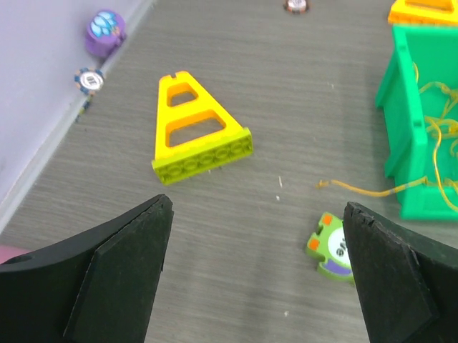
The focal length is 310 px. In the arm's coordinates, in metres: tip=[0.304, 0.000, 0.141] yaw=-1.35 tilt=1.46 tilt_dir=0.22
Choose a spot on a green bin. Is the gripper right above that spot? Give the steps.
Green bin: at (447, 50)
Going straight down, the gripper lands at: (263, 280)
Error right in the picture ~ 0.185 m
Error up in the picture ~ 0.199 m
Picture right, in the arm's axes = (cos(yaw), sin(yaw)) = (cos(-1.35), sin(-1.35)) = (0.219, -0.976)
Picture up, in the arm's axes = (-sin(yaw), cos(yaw)) = (0.976, 0.219)
Move = error right * picture right + error up * picture up = 0.185 * (0.219, -0.976) + 0.199 * (0.976, 0.219) = (0.235, -0.137) m
New position = tip + move = (0.304, 0.000) + (0.235, -0.137) = (0.539, -0.137) m
Distance to move = sqrt(0.235**2 + (-0.137)**2) = 0.272 m
Lined up (within 0.02 m)? 0.272 >= 0.02, so no
